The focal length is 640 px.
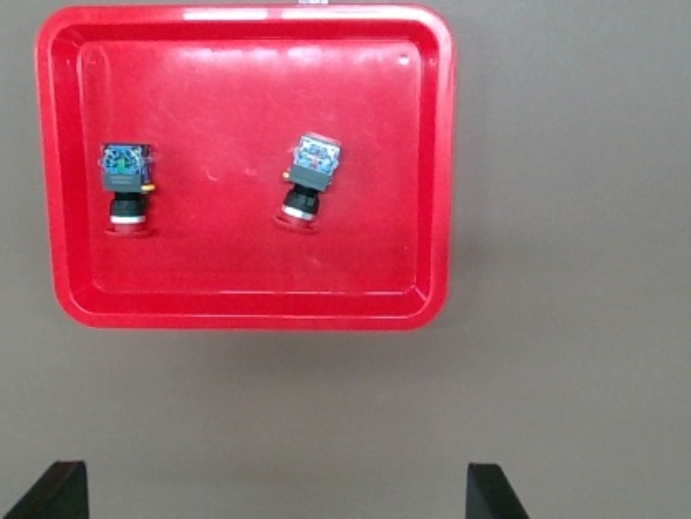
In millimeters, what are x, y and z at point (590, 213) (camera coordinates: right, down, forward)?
(209, -40, 555)

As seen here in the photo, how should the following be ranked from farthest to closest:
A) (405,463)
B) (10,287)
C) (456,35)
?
(405,463)
(10,287)
(456,35)

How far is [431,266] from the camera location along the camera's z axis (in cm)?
53.7

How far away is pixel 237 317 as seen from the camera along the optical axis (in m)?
0.542

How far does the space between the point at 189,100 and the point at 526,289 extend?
1.086 feet

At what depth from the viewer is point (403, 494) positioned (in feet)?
2.004

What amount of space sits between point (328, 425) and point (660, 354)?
0.996 ft

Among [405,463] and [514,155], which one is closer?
[514,155]

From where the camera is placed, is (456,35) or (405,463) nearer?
(456,35)

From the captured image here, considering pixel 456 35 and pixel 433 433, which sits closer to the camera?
pixel 456 35

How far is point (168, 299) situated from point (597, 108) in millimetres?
398

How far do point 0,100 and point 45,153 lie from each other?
0.227 feet

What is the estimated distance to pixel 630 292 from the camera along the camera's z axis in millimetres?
572

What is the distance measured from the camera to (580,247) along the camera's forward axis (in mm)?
562

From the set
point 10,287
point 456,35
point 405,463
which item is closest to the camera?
point 456,35

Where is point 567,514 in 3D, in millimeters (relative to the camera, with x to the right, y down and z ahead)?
(208, 239, 618)

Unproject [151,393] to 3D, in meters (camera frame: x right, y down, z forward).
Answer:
(-0.177, 0.122, 0.584)

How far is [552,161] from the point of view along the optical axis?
21.45 inches

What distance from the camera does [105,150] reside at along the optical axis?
0.508 meters

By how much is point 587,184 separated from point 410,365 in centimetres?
21.9

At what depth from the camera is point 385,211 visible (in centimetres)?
55.0

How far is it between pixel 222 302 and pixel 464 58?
0.288 meters

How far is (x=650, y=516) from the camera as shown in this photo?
24.41 inches
